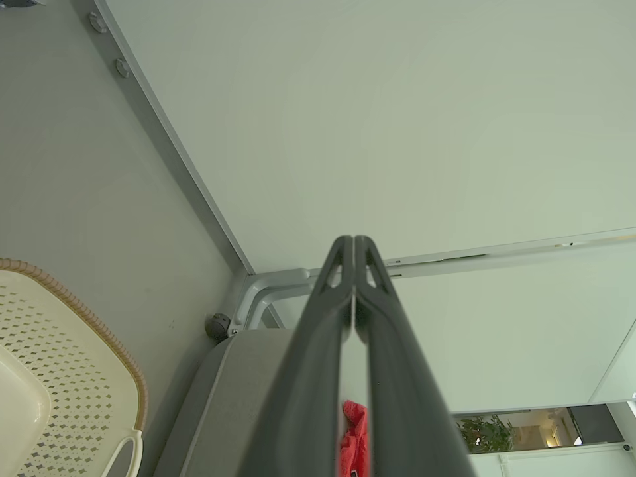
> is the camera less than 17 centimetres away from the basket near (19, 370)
no
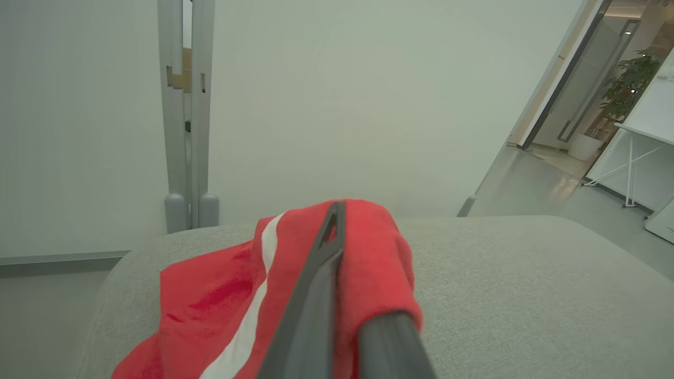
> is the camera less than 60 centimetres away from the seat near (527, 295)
yes
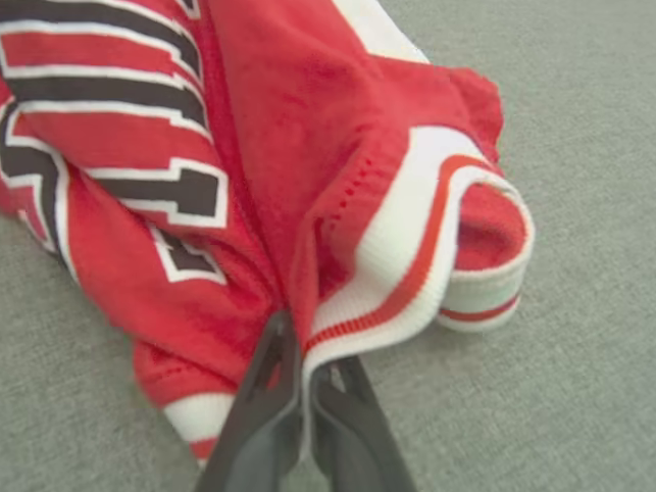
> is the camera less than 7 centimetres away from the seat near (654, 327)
no
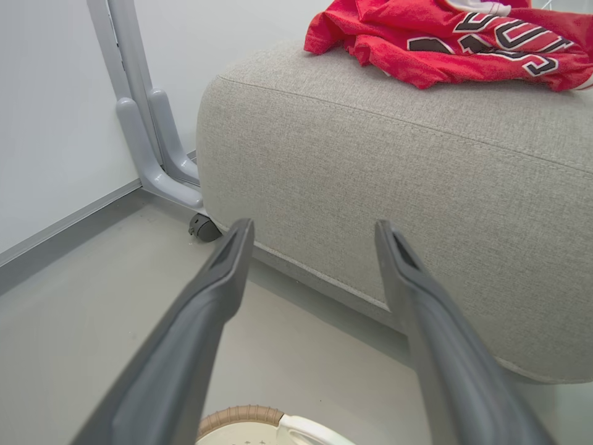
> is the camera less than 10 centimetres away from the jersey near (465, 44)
no
